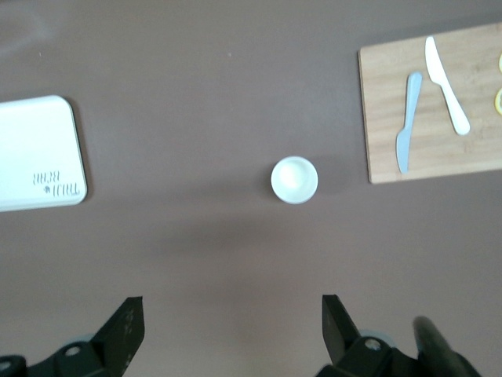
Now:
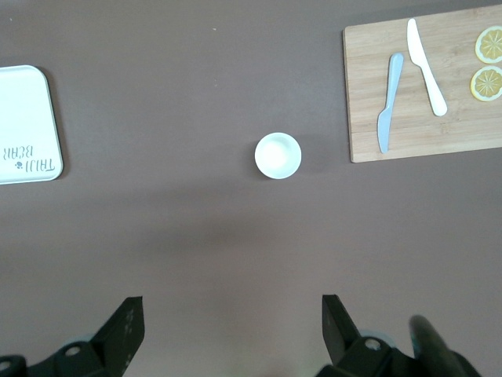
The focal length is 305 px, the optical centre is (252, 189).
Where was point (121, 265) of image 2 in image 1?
[142, 285]
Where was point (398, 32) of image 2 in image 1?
[416, 51]
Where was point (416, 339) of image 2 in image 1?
on the gripper
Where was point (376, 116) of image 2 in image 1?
[395, 136]
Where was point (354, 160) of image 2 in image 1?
[372, 181]
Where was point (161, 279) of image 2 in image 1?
[181, 298]
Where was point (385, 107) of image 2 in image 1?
[404, 127]
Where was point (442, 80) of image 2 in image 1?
[464, 98]
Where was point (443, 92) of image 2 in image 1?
[465, 110]
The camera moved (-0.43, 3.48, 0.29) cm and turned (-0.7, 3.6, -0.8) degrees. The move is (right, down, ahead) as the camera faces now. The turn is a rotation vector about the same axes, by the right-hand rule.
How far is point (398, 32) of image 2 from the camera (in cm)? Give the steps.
Same point in image 1: (416, 51)
Lens distortion: small
With the camera's turn undone = (416, 51) rotated by (0.7, -3.6, 0.8) degrees = (395, 53)
Shift in y = 53 − 32 = 21 px
Pixels from centre = 53 − 189 = -136 px
Depth = (focal length × move down − pixels from centre × move ahead) / shift = (305 × 3.48 − (-136) × 0.29) / 21 = (1061.4 − (-39.44)) / 21 = 1100.84 / 21 = 52.4 cm
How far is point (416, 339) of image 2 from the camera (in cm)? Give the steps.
Same point in image 1: it moves with the camera, so can't triangulate
Estimated depth ≈ 13.1 cm
